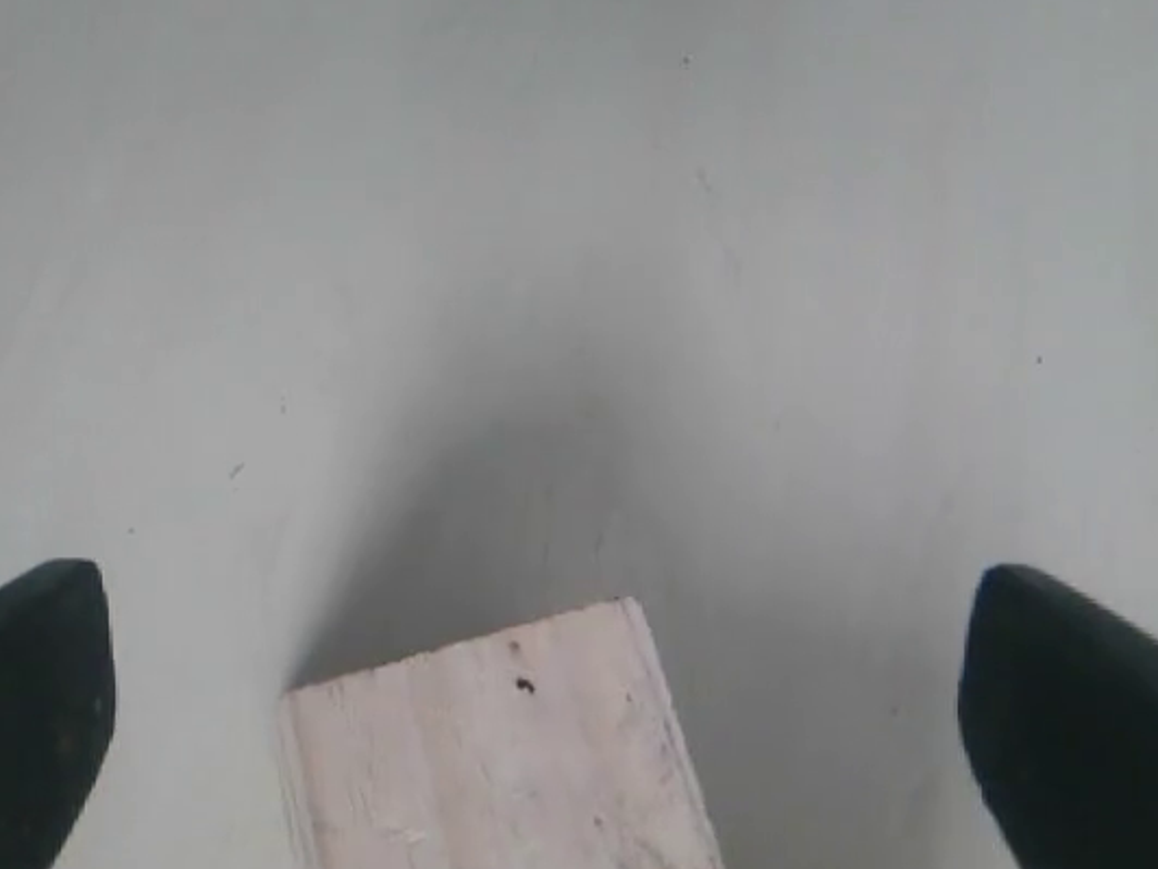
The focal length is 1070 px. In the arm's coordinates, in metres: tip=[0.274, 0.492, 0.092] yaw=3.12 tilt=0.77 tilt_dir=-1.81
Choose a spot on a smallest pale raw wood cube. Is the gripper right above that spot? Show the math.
Smallest pale raw wood cube: pixel (503, 769)
Where the gripper would land: (450, 674)
Error right in the picture ≈ 0.008 m
Error up in the picture ≈ -0.014 m
Picture right, in the arm's axes = (cos(yaw), sin(yaw)) = (cos(3.12), sin(3.12)) = (-1.000, 0.022)
Picture up, in the arm's axes = (-sin(yaw), cos(yaw)) = (-0.022, -1.000)
Move = error right · picture right + error up · picture up = 0.008 · (-1.000, 0.022) + (-0.014) · (-0.022, -1.000) = (-0.008, 0.014) m
Target = tip + move = (0.274, 0.492) + (-0.008, 0.014) = (0.266, 0.506) m
Distance to move = √((-0.008)² + 0.014²) = 0.016 m
Lined up (within 0.02 m)? 0.016 < 0.02, so yes
